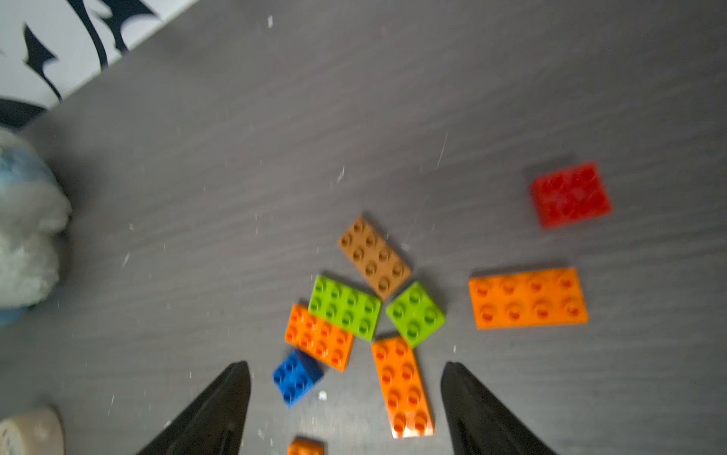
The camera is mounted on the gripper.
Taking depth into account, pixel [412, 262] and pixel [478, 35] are 190 millimetres apart.
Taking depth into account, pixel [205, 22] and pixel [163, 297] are 382 millimetres apart.
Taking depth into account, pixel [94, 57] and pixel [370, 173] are 598 millimetres apart.
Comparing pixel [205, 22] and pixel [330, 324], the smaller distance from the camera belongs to pixel [330, 324].
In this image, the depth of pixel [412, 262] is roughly 214 millimetres.
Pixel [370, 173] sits 241 millimetres from the camera.
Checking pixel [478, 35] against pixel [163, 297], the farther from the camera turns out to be pixel [163, 297].
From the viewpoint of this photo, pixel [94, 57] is 468 millimetres away.
